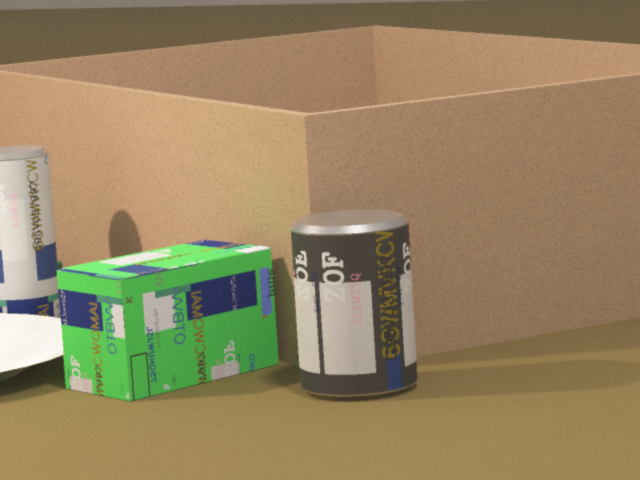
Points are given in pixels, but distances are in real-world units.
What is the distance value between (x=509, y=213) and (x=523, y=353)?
0.10 m

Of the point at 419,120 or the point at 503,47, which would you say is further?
the point at 503,47

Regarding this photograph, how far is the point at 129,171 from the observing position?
1.88 metres

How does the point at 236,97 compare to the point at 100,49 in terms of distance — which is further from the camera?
the point at 100,49

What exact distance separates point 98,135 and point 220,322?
32.1cm

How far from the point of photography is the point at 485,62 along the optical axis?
215.7 centimetres

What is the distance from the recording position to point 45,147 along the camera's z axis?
6.622 feet

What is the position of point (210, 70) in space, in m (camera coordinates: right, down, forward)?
(-0.097, -0.151, 2.245)

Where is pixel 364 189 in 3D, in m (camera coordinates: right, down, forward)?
(0.029, -0.033, 1.651)

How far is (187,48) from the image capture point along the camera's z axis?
7.322ft

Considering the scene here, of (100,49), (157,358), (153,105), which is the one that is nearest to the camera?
(157,358)

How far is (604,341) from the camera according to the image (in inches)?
66.75

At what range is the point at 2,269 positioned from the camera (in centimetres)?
183.9

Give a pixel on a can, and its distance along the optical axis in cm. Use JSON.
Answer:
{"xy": [354, 304], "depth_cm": 155.1}

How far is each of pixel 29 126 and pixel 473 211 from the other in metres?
0.49

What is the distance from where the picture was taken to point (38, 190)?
6.023ft

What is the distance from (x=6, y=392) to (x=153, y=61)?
622mm

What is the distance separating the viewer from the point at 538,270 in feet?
5.66
